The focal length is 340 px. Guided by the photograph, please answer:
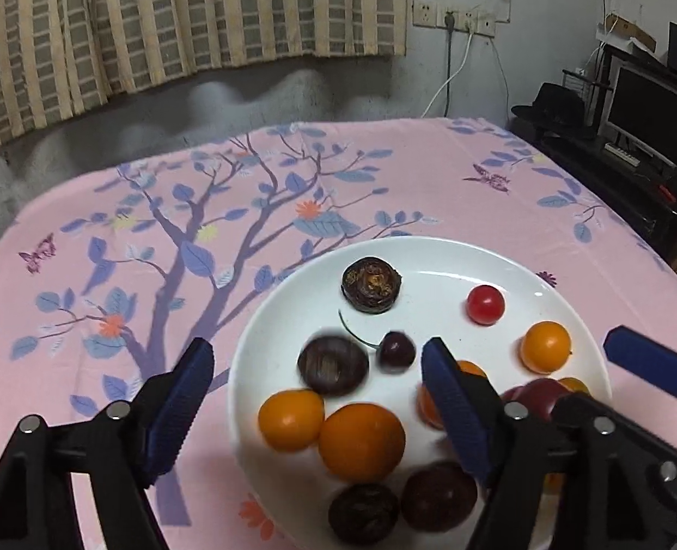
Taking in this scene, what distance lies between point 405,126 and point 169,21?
1.948ft

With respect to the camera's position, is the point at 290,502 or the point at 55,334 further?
the point at 55,334

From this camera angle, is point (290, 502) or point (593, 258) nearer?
point (290, 502)

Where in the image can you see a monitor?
(654, 112)

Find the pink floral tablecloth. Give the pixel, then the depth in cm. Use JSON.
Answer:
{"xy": [224, 205], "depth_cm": 36.1}

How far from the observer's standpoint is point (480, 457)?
66mm

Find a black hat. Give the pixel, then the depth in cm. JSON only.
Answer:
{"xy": [553, 107], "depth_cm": 85.9}

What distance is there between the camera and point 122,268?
287mm

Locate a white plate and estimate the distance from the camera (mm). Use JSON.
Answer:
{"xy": [431, 256], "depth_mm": 276}

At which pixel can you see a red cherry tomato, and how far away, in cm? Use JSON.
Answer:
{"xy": [485, 304], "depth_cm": 23.4}

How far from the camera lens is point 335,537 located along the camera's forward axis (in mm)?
129

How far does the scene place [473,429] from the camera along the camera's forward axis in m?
0.07

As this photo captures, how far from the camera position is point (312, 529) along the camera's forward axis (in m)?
0.13

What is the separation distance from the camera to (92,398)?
0.19m

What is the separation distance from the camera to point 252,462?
0.493ft

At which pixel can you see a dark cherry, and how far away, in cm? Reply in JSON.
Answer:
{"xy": [396, 352], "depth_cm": 20.8}

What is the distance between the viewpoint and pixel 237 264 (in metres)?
0.30

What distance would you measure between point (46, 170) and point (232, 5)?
74.5 cm

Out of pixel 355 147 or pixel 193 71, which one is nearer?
pixel 355 147

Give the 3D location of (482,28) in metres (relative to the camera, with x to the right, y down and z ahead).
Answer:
(0.511, -0.826, 0.837)

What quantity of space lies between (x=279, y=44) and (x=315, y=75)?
0.15m

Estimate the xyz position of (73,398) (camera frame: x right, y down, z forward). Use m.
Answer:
(-0.202, 0.100, 0.186)

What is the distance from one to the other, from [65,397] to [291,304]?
0.20 meters
